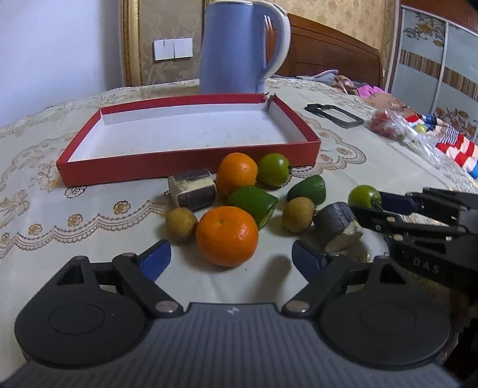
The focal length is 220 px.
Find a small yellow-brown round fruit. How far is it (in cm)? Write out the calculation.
Location: (181, 221)
Opposite edges: (173, 209), (189, 237)
Apparent size = √((189 - 173)² + (237 - 209)²) = 32 px
True size ≈ 2.6 cm
Distance from the camera = focal length × true size / apparent size = 220 × 2.6 / 32 = 17.9 cm
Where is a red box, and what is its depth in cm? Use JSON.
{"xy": [158, 138], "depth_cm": 30.6}
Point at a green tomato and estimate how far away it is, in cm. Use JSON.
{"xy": [364, 195], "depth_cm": 18.0}
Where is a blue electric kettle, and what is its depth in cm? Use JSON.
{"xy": [233, 59], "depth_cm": 38.9}
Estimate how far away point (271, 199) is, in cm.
17.5
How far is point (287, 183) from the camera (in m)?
0.241
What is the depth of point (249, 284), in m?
0.146
